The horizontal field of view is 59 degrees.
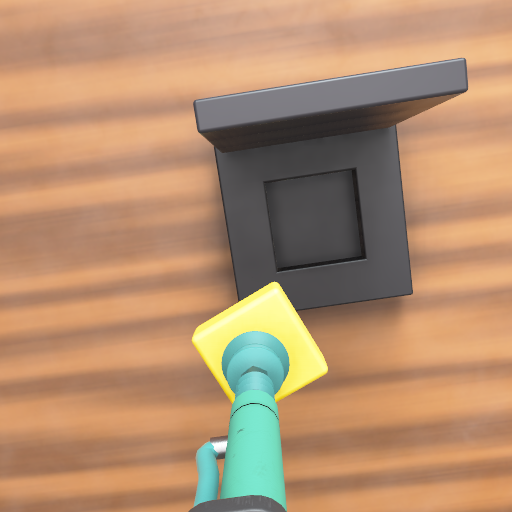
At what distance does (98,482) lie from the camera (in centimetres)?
42.1

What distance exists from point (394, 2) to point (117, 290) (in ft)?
1.069

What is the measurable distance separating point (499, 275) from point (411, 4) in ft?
0.764

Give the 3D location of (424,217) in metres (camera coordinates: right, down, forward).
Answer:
(0.142, -0.032, 0.381)

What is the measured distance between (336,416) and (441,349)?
110 mm

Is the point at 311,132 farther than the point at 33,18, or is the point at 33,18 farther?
the point at 33,18

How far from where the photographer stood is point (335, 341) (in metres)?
0.398

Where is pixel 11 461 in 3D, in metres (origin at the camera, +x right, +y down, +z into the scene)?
(-0.226, 0.190, 0.419)

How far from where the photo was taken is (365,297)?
0.363m

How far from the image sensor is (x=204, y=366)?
15.86 inches

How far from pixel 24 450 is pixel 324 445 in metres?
0.275

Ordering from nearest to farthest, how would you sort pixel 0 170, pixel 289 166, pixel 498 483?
pixel 289 166 → pixel 0 170 → pixel 498 483

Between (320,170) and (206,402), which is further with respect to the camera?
(206,402)

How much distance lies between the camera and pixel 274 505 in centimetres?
10.8

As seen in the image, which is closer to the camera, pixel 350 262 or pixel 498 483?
pixel 350 262

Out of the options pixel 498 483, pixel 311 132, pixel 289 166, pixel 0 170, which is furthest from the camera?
pixel 498 483

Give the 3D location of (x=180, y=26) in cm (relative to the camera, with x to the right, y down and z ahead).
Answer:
(-6.0, -18.2, 36.0)

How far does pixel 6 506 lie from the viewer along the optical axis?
0.426 metres

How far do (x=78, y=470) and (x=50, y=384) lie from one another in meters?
0.086

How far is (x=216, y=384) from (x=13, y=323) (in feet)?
0.611

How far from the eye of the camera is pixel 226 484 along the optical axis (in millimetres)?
121

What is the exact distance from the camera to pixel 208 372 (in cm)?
40.4

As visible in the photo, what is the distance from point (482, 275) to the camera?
1.273 ft
